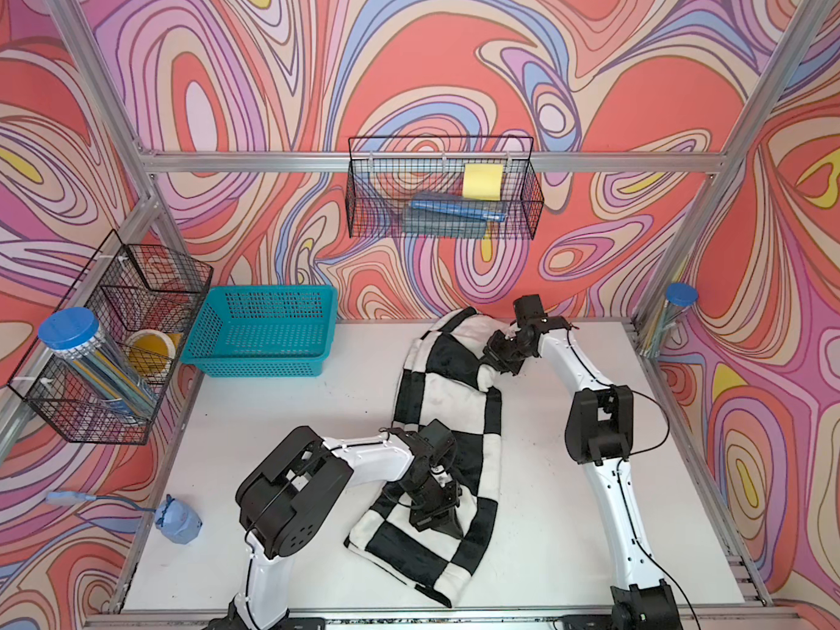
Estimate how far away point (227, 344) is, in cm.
117.8
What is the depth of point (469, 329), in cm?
119.0
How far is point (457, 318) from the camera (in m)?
1.208
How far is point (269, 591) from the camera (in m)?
0.587
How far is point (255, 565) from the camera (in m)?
0.560
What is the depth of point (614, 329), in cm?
122.0
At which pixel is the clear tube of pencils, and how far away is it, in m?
(679, 296), 1.020 m
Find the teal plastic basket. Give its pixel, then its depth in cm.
(240, 332), 120.2 cm
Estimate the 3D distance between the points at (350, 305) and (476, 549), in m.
0.699
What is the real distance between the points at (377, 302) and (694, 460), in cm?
85.0
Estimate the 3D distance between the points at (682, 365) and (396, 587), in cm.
84.3
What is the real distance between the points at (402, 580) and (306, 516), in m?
0.390
